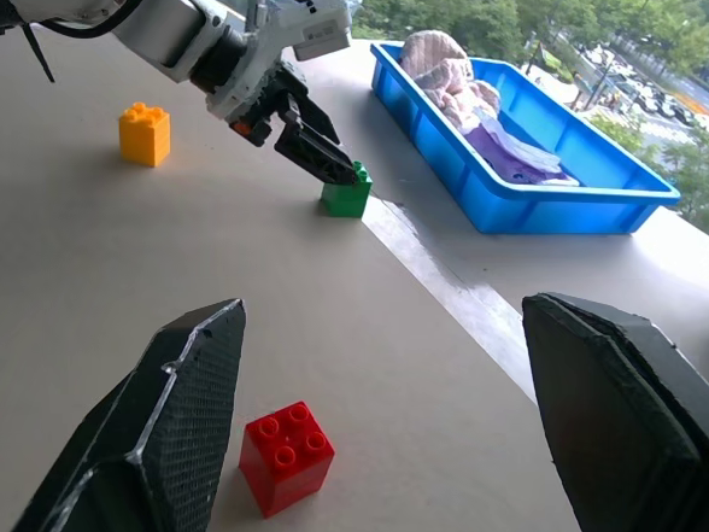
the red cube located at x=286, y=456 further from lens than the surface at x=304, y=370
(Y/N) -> N
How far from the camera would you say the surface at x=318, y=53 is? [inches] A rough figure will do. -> 14 in, roughly.
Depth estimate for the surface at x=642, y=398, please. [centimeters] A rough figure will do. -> I'd say 6 cm.
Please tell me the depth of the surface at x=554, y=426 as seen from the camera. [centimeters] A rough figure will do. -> It's 9 cm away.
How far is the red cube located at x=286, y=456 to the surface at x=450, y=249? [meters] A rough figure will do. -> Close to 0.27 m.
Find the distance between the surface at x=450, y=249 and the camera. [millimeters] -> The surface at x=450, y=249 sits about 427 mm away.
